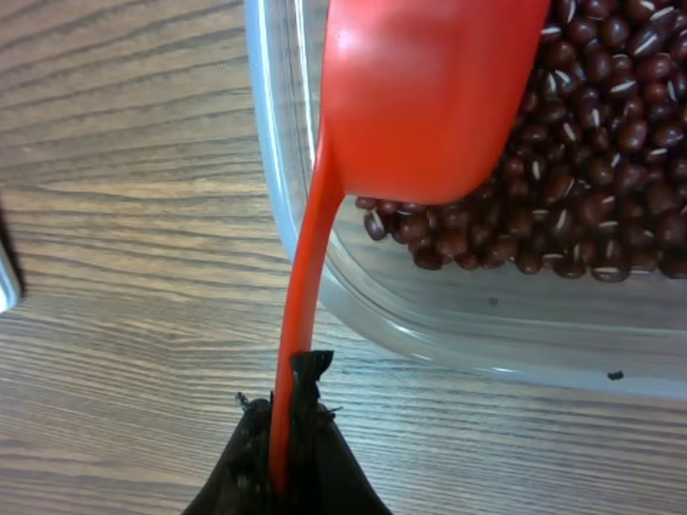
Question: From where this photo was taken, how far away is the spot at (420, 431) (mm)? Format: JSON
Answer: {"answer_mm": 199}

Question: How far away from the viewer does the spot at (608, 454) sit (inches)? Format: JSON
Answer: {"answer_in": 7.2}

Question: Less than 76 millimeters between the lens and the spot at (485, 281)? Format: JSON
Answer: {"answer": false}

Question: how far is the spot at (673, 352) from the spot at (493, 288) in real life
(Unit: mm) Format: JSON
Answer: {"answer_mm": 60}

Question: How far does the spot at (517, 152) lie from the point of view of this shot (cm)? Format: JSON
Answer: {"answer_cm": 12.1}

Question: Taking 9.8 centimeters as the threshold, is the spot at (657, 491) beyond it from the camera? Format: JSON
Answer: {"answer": true}

